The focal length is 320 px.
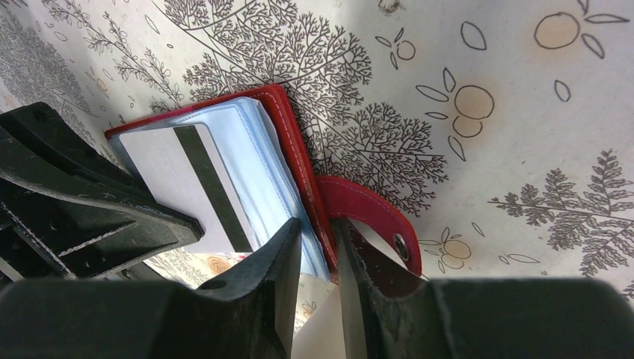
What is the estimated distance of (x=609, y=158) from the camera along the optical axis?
3.26 inches

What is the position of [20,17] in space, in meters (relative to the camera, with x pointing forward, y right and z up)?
(0.194, -0.180, 0.100)

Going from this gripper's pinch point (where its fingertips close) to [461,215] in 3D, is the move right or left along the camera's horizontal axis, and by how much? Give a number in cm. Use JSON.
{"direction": "right", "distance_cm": 5.1}

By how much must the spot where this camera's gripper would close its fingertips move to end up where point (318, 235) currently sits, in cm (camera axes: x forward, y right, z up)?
(0.4, 0.0, -0.7)

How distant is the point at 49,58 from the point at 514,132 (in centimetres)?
26.2

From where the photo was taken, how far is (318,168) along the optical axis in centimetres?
13.9

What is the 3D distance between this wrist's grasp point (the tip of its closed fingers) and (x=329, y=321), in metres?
0.048

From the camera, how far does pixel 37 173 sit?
0.167m

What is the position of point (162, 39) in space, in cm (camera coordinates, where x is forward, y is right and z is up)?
(14.2, -7.0, 6.4)

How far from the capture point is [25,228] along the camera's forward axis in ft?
0.569

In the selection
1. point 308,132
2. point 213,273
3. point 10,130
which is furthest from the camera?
point 213,273

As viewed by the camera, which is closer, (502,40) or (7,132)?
(502,40)

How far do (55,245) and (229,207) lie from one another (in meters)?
0.106

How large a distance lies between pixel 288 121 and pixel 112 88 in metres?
0.129

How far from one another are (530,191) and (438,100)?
4.0 cm

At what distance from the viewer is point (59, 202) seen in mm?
183

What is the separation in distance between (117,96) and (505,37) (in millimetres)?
198

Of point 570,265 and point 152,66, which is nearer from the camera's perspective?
point 570,265

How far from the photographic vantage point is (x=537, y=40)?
0.076m

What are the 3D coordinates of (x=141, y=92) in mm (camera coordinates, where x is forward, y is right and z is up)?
(173, -96, 49)

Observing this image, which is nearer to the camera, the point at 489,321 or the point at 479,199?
the point at 489,321

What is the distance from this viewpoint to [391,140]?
112mm

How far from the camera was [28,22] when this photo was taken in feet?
0.632

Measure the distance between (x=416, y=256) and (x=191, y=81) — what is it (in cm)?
12.5

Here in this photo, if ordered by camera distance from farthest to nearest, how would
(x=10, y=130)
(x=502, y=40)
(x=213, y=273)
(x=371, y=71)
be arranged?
(x=213, y=273)
(x=10, y=130)
(x=371, y=71)
(x=502, y=40)

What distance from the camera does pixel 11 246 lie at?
180 mm

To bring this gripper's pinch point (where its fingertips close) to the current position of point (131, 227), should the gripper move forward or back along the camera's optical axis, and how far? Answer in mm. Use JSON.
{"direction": "forward", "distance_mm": 38}
